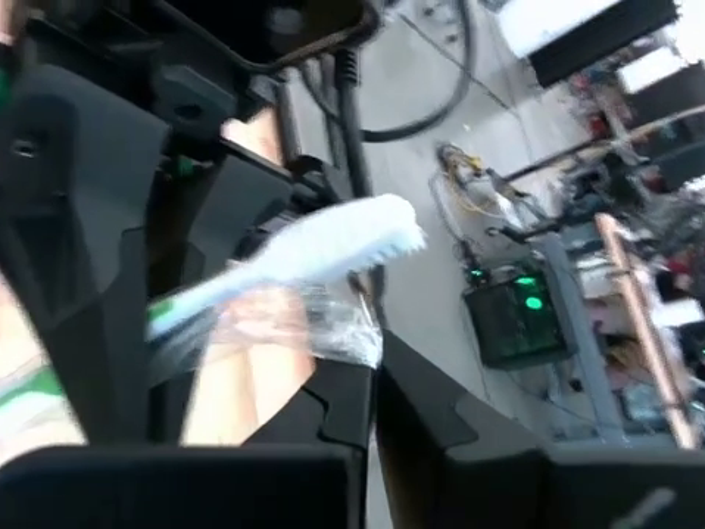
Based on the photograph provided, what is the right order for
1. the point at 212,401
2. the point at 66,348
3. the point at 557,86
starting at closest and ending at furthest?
1. the point at 66,348
2. the point at 212,401
3. the point at 557,86

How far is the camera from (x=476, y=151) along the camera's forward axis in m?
3.828

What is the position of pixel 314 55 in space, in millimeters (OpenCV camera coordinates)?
(-11, -60, 137)

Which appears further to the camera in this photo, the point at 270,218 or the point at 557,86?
the point at 557,86

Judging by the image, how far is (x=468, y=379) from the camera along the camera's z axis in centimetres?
269.7

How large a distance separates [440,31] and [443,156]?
154.6 cm

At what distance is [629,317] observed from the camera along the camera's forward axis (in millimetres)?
2824

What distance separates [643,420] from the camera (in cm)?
275.1

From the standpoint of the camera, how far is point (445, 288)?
2.827m

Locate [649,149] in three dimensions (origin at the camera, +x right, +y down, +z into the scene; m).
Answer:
(1.845, -0.714, 3.071)

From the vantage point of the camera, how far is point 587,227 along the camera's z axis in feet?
9.716

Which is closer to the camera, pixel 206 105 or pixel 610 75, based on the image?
pixel 206 105

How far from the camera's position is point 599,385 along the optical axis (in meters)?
2.788

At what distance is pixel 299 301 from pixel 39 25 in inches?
3.19

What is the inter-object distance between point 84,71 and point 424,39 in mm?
4284

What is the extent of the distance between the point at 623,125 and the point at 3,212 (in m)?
3.792

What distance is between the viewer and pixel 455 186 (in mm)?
3410

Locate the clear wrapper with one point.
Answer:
(324,316)
